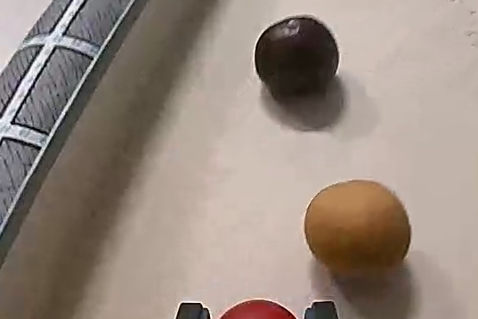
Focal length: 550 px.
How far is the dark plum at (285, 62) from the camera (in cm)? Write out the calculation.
Actual size ≈ 2.8 cm
Opposite edges: (255, 71), (338, 48)
Size in the image = √((338 - 255)² + (71 - 48)²) = 86 px
Distance = focal length × actual size / size in the image = 550 × 2.8 / 86 = 17.9 cm
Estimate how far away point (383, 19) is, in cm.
20.3
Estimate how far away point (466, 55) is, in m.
0.192
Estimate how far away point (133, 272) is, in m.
0.147
